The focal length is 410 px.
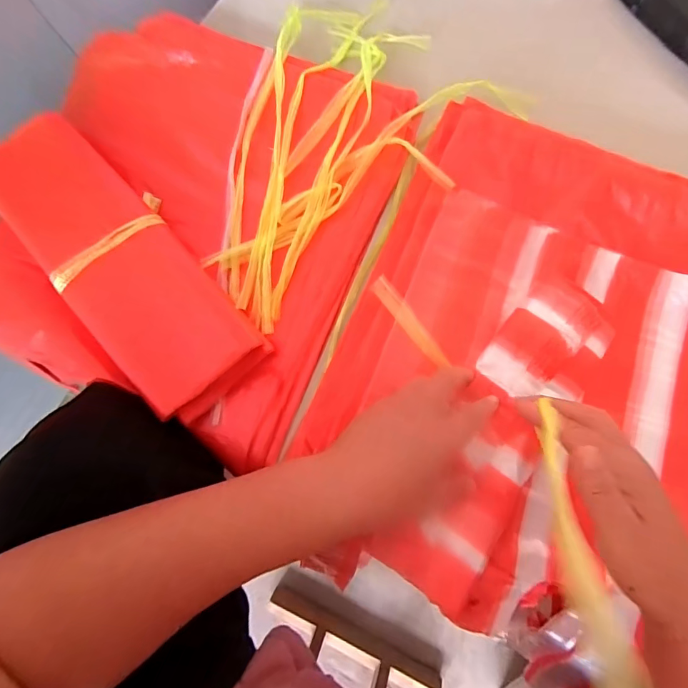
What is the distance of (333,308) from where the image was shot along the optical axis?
451 millimetres

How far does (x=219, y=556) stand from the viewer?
0.29m

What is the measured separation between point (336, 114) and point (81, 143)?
0.28m

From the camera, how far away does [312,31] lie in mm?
554

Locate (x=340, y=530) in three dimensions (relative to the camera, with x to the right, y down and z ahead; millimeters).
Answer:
(0, 130, 306)

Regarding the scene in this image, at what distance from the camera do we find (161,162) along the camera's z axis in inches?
19.44

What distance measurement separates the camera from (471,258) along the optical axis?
1.377 feet

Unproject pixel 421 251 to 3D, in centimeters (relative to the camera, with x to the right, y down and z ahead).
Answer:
(8.4, -10.0, 42.4)

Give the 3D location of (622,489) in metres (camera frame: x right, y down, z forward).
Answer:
(0.175, 0.090, 0.249)

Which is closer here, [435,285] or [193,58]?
[435,285]

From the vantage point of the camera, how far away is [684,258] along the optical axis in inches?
15.45

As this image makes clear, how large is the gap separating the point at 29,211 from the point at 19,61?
25.6cm

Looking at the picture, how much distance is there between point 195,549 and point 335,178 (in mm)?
370

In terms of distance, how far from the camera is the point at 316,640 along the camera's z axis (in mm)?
735

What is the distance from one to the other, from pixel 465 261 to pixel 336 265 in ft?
0.46

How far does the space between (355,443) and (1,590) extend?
0.22 m

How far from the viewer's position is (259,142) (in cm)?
47.6

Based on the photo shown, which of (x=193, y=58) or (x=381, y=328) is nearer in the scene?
(x=381, y=328)

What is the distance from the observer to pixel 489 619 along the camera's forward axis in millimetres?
331

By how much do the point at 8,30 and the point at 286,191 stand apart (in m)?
0.38

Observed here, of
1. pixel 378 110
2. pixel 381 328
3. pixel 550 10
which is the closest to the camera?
pixel 381 328

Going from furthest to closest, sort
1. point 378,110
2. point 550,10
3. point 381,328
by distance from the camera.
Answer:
1. point 550,10
2. point 378,110
3. point 381,328
